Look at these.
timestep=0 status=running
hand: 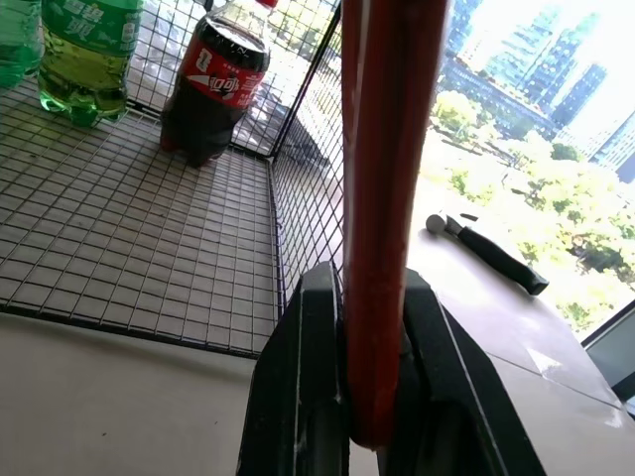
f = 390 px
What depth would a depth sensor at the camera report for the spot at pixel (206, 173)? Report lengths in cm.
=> 33.5cm or so.
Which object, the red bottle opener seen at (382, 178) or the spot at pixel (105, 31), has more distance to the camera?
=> That would be the spot at pixel (105, 31).
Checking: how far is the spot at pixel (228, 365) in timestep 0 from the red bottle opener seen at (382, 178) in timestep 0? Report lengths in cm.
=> roughly 17.7cm
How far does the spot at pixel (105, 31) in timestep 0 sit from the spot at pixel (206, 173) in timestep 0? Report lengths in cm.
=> I'd say 12.4cm.
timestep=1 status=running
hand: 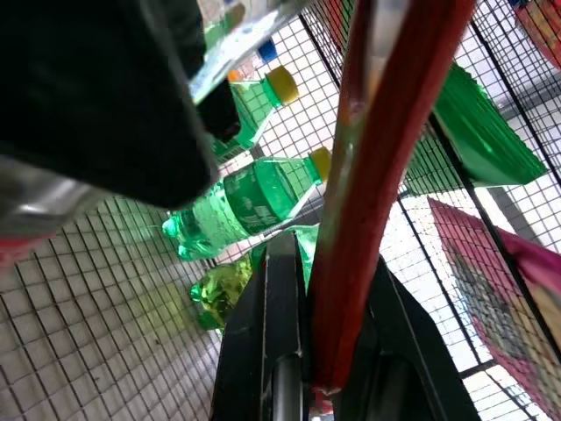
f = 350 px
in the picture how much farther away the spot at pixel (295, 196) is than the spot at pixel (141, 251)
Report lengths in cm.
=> 3.9cm behind.
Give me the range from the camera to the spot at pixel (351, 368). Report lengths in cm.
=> Depth: 6.1cm.
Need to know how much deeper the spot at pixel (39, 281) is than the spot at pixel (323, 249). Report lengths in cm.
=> Just about 10.3cm.
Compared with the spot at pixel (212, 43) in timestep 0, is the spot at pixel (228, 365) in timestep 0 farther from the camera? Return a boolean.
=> false
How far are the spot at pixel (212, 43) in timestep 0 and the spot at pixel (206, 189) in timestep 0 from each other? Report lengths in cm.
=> It comes to 10.9cm.
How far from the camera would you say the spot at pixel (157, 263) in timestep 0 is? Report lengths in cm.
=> Depth: 23.2cm.
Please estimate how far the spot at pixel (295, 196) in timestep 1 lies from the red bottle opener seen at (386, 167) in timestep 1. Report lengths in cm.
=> Around 24.2cm, point to point.
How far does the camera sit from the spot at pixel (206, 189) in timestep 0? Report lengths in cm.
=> The camera is 31.6cm from the spot at pixel (206, 189) in timestep 0.
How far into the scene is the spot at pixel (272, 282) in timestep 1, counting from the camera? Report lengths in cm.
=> Roughly 7.2cm from the viewpoint.
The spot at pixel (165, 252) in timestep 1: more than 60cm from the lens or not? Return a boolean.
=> false
